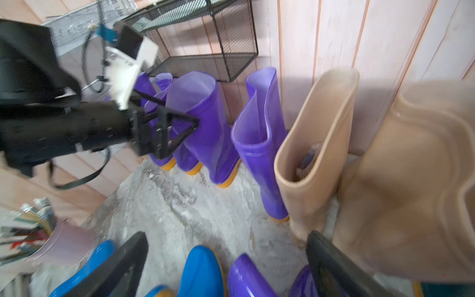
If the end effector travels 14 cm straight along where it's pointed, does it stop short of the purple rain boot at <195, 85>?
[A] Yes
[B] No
[A] Yes
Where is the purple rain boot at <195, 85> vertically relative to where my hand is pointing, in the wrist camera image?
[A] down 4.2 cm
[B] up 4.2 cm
[B] up 4.2 cm
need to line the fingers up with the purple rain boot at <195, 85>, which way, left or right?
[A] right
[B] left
[B] left
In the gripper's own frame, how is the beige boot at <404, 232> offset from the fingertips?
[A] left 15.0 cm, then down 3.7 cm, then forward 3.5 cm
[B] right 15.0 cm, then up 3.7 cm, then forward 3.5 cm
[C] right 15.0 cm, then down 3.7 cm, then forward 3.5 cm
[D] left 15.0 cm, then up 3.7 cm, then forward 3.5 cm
[C] right 15.0 cm, then down 3.7 cm, then forward 3.5 cm
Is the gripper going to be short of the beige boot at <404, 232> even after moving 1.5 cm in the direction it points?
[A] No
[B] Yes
[B] Yes
